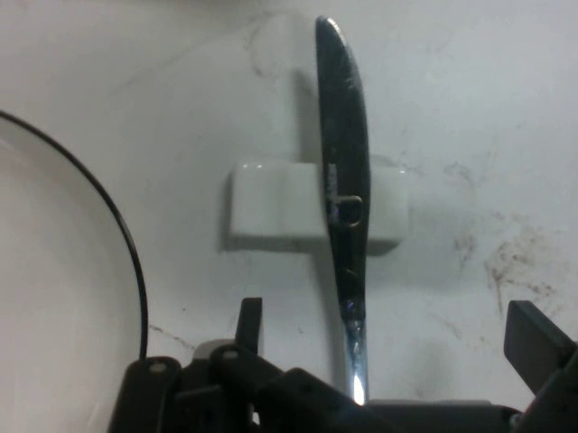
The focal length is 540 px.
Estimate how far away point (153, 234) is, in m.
0.228
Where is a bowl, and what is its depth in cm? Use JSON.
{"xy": [53, 298], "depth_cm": 22.1}
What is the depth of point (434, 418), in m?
0.102
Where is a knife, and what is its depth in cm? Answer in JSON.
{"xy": [341, 134], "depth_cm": 20.9}
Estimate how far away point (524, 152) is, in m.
0.234
